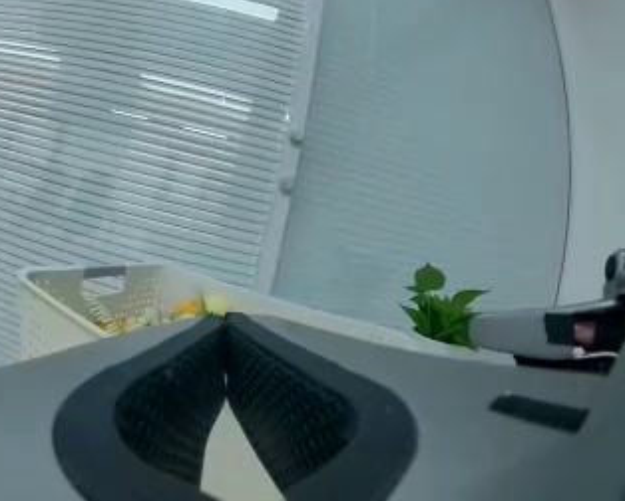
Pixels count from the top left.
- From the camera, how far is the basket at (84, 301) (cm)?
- 27.6cm
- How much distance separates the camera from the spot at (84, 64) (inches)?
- 17.2in
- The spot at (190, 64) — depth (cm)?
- 52.2cm
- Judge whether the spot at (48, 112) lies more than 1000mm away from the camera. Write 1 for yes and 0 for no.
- 0
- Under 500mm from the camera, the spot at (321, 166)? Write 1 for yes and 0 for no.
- 0
